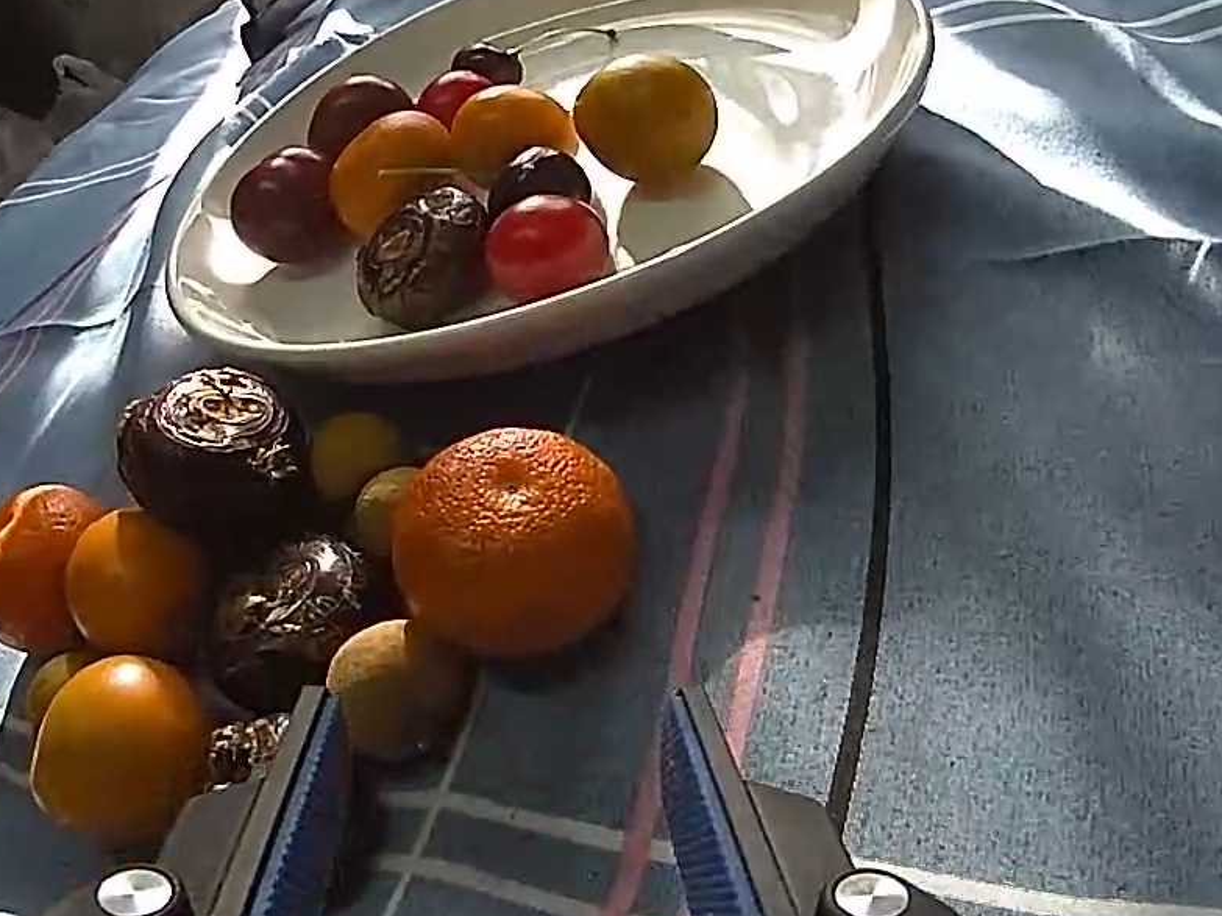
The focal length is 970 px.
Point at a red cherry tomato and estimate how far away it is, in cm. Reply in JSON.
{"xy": [548, 242], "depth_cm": 23.1}
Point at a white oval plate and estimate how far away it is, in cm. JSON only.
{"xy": [809, 38], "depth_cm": 29.7}
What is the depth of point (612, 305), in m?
0.199
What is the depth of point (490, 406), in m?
0.238
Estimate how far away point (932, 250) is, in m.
0.217
